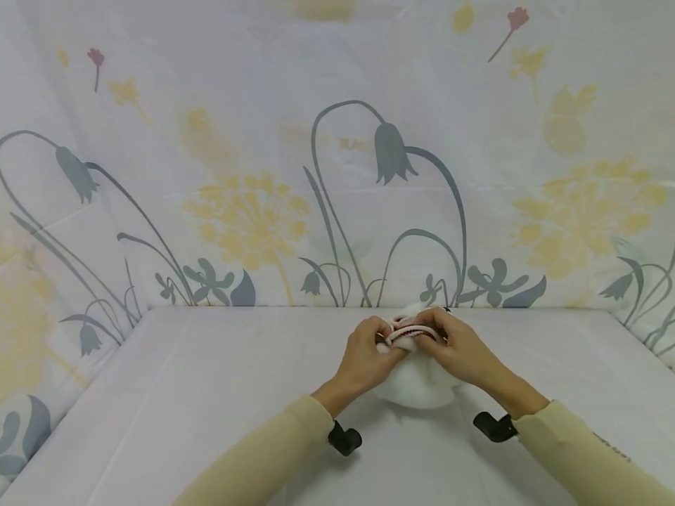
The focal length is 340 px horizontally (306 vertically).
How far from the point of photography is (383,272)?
28.53 inches

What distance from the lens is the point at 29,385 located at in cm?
47.0

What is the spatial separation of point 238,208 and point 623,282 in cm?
77.0

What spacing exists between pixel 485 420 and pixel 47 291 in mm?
694

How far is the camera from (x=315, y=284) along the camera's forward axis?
0.75 meters

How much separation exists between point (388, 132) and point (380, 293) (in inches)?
14.66

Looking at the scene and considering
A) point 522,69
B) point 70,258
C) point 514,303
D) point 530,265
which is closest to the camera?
point 522,69

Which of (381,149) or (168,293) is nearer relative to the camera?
(381,149)

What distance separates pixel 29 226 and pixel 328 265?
0.52m

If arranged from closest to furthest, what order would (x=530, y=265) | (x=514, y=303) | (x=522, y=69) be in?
(x=522, y=69) → (x=530, y=265) → (x=514, y=303)

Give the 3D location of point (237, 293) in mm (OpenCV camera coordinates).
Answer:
(-237, 106, 789)

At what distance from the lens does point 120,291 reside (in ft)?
2.31

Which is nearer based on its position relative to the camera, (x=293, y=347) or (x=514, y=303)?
(x=293, y=347)

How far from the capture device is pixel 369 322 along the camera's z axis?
52.1 centimetres

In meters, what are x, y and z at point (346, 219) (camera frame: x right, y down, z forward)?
(0.017, -0.070, 0.651)

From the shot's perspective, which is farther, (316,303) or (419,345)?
(316,303)

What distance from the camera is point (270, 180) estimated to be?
61.4 cm

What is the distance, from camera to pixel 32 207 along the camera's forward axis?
0.49 m

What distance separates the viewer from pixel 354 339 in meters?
0.50

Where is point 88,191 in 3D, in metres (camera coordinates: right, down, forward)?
(-0.466, -0.127, 0.596)

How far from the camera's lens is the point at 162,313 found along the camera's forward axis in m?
0.80

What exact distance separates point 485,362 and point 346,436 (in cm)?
20.6

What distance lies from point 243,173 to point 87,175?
0.29m
